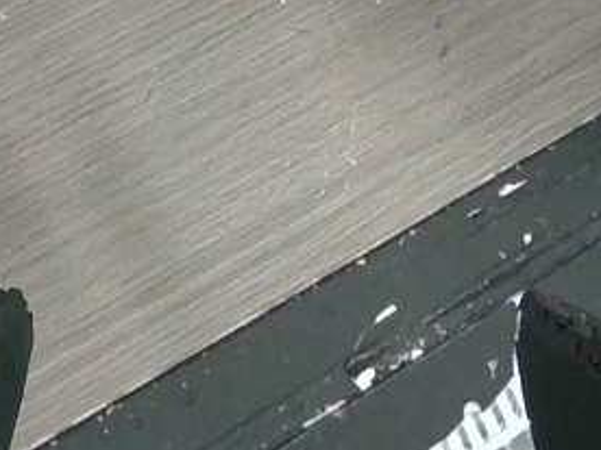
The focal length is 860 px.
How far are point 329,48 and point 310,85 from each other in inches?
0.82

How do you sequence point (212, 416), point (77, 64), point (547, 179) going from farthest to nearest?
point (547, 179) → point (212, 416) → point (77, 64)

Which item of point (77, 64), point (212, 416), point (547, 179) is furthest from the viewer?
point (547, 179)

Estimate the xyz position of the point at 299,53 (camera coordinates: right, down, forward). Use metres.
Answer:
(-0.001, -0.082, 0.408)

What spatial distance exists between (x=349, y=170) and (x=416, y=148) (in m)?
0.038

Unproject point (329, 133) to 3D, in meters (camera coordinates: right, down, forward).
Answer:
(0.014, -0.044, 0.415)

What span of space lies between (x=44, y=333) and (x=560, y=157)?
27.7 centimetres

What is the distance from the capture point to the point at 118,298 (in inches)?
15.28

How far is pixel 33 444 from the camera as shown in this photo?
1.247 ft

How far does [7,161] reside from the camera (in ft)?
1.214

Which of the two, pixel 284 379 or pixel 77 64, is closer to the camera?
pixel 77 64

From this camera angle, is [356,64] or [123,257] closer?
[123,257]

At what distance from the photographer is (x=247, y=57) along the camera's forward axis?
400 mm

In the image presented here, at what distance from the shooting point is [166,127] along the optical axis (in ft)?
1.281

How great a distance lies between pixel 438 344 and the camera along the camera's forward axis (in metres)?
0.440

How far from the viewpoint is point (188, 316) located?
0.399 meters

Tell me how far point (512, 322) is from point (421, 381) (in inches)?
2.30

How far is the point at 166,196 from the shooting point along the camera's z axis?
0.392 m

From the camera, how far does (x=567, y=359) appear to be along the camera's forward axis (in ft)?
0.407

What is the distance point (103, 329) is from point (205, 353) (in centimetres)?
4.9

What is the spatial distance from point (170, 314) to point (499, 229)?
17.6cm

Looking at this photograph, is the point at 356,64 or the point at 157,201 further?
the point at 356,64

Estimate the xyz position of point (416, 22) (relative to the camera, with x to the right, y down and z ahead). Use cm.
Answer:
(5.8, -10.1, 42.6)
